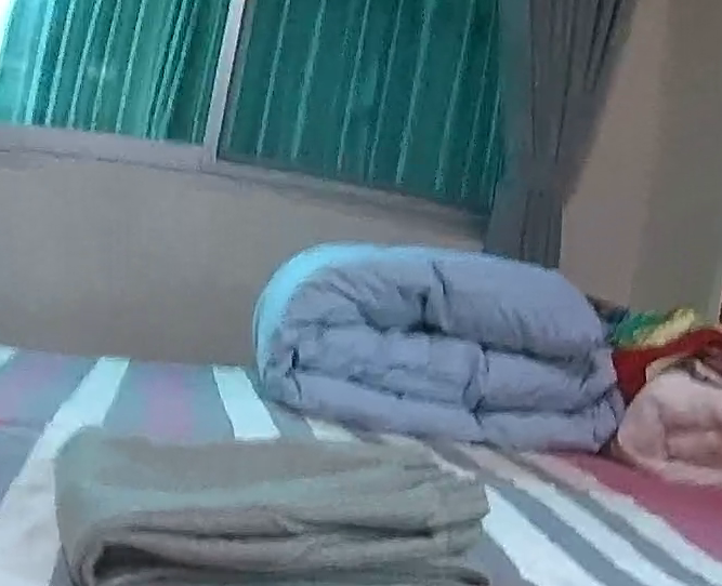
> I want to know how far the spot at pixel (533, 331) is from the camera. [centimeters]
111.0 centimeters.
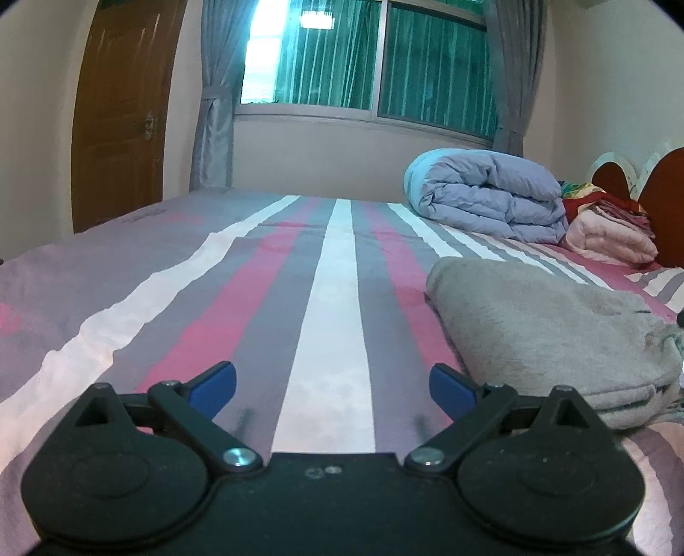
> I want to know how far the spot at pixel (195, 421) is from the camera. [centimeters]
7.2 centimeters.
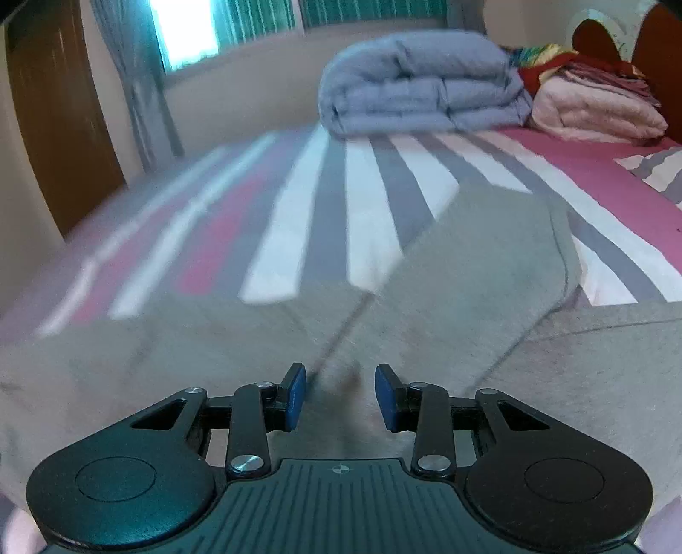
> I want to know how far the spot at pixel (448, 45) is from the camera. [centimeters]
52.6 centimeters.
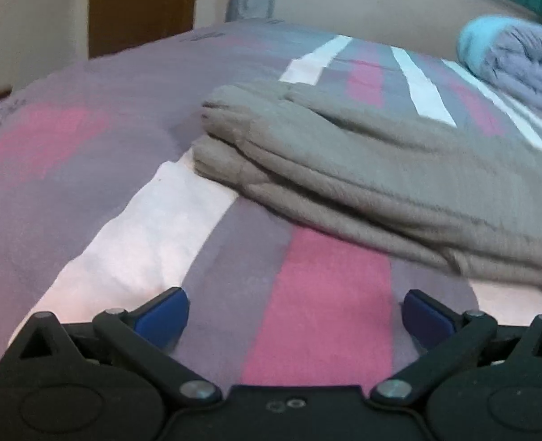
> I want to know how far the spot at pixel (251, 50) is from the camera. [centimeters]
56.3 centimeters.
